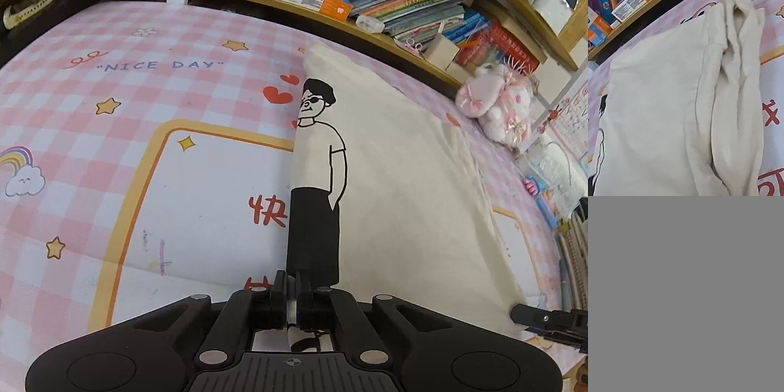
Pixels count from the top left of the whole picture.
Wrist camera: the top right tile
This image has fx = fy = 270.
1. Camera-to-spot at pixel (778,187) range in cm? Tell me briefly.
The spot at pixel (778,187) sits about 16.1 cm away.
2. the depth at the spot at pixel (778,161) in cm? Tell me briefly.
Approximately 17.3 cm.
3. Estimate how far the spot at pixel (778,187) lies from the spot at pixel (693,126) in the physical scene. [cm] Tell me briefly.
Roughly 7.0 cm in a straight line.
